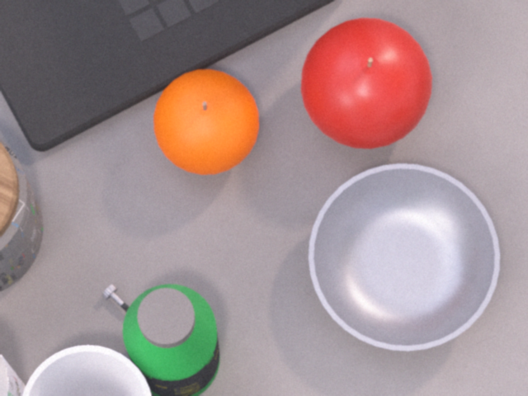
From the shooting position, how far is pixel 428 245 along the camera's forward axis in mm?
1181

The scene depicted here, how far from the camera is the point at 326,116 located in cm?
115.0

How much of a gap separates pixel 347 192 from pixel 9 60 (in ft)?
0.73

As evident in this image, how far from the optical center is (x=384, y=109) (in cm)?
113.8

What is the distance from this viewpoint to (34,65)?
1.20 m

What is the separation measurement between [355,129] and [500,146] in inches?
4.19

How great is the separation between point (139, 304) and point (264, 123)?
7.37 inches

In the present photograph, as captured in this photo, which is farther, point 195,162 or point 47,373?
point 195,162

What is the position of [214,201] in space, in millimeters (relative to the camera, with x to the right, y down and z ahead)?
(-30, 2, 1191)

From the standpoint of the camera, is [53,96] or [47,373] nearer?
[47,373]

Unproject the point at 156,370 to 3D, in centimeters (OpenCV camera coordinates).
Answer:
(-5.8, 9.3, 106.3)

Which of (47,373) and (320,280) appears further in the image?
(320,280)

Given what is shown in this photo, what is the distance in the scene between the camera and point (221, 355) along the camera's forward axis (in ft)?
3.84

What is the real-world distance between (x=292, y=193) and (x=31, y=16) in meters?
0.19

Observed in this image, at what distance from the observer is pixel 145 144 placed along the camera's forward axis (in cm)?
120.0

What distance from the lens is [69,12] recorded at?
120.7 centimetres

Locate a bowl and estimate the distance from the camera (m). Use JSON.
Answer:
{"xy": [404, 256], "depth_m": 1.179}

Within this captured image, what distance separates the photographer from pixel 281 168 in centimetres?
119.6
